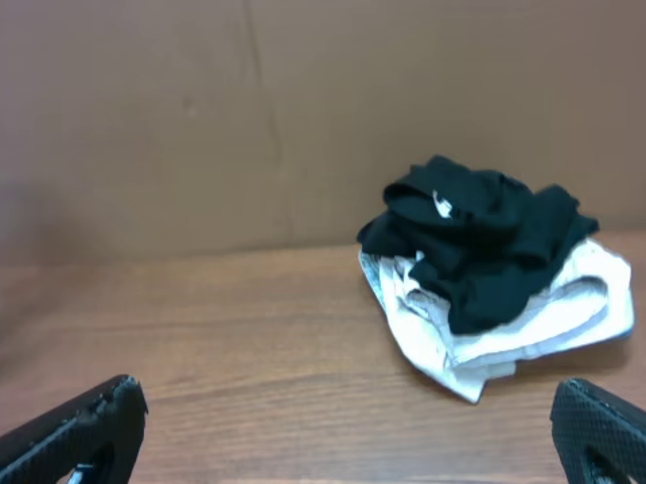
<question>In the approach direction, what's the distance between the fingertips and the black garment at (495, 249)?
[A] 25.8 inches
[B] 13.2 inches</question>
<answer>B</answer>
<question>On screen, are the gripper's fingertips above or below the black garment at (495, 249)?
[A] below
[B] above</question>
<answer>A</answer>
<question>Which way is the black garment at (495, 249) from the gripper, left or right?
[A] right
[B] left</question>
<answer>A</answer>
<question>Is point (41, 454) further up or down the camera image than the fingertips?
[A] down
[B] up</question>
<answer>A</answer>
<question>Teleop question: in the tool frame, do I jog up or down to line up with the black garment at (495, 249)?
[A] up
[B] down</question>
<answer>B</answer>
